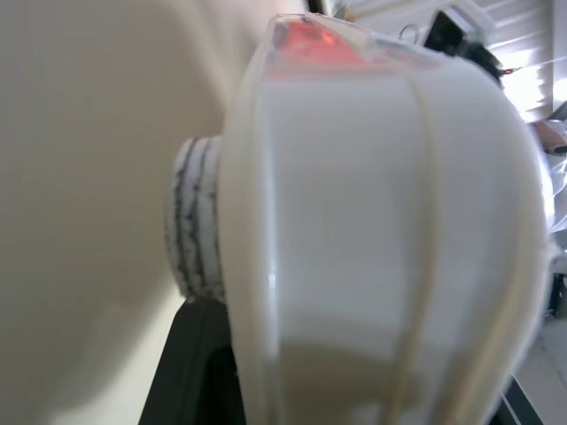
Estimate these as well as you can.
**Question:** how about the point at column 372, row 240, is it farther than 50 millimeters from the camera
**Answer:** Yes

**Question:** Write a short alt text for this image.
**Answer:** Blurry close-up of a shiny white object with a cluttered room behind it.

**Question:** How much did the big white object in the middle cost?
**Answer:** The photo gives no way to tell what it cost.

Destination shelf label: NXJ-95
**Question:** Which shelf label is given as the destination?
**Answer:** NXJ-95

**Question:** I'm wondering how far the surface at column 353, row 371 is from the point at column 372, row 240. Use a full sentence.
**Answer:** The estimated distance from the surface at column 353, row 371 to the point at column 372, row 240 is 28 millimeters.

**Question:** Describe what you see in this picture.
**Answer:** A blurry close-up shows a large, glossy white object with rounded edges and a reddish patch near its top, next to a smaller ridged white part, a plain pale surface on the left and a cluttered background on the right.

